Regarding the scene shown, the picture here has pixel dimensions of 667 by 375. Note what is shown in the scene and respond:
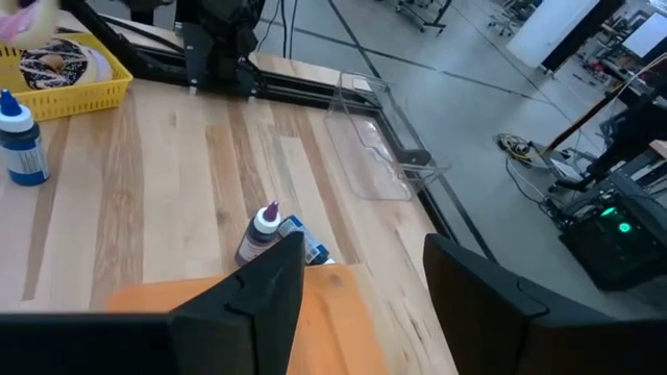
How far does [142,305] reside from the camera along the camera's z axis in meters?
0.31

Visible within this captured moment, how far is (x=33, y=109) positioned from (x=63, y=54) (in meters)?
0.09

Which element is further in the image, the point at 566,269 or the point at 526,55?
the point at 526,55

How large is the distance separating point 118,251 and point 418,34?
5.10 metres

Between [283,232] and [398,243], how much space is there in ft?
0.71

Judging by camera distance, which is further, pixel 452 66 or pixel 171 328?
pixel 452 66

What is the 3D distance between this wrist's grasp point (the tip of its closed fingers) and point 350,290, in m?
0.35

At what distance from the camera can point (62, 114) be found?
1.494 feet

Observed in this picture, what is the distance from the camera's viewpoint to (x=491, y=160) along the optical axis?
3.04 metres

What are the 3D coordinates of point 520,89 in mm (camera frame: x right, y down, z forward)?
(2770, -1487, 4964)

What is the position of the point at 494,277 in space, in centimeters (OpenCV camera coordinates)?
(3.5, 1.9, 7.3)

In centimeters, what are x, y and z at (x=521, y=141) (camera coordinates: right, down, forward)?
(200.3, -51.4, 357.5)

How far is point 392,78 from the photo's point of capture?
3352 millimetres

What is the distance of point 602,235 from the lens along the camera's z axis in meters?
2.42

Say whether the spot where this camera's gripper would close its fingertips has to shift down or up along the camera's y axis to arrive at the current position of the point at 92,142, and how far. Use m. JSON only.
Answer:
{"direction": "up", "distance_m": 0.083}

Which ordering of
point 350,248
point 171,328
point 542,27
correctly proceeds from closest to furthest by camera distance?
point 171,328 → point 350,248 → point 542,27

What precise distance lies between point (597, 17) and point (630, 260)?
167.56 inches

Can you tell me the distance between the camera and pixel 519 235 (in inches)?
95.24

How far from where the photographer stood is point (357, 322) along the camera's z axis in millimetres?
443

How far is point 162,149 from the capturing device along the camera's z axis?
1.632ft

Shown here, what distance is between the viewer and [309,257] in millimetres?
453

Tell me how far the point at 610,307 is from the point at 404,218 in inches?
100.53

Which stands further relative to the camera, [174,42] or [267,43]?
[267,43]

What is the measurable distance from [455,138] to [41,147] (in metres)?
3.08

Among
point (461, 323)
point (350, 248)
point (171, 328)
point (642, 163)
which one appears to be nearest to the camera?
point (171, 328)

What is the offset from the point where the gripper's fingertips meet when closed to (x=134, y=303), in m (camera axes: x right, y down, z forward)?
(-0.191, 0.085, 0.194)

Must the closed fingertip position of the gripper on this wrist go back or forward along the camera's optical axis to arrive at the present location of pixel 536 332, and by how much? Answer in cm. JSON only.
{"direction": "back", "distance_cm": 5.4}
